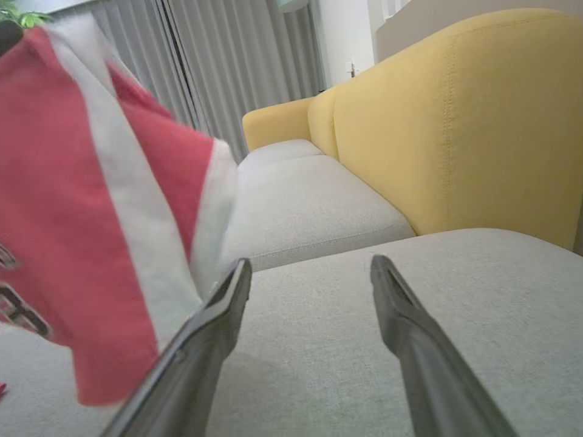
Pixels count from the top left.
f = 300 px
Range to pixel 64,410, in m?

0.255m

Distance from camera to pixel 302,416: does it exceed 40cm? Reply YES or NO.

NO

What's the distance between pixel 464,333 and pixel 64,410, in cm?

36.0cm

